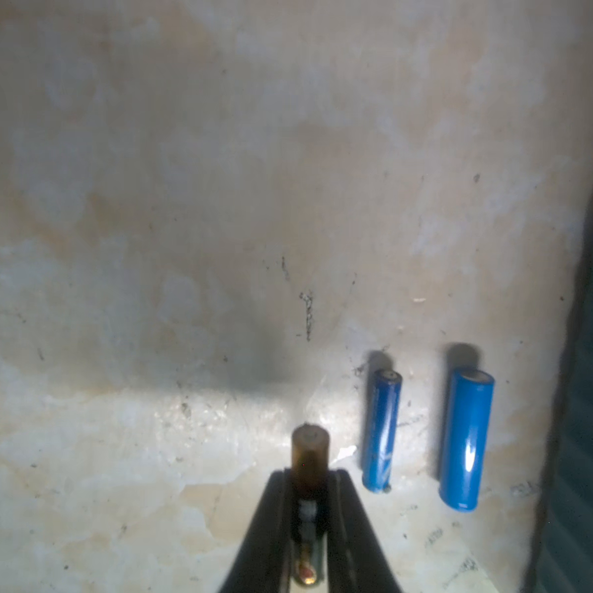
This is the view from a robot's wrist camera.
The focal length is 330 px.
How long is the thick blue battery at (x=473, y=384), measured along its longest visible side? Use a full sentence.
In real life, the thick blue battery at (x=473, y=384) is about 0.050 m long.
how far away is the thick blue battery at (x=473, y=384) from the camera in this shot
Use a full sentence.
The distance from the camera to the thick blue battery at (x=473, y=384) is 0.114 m.
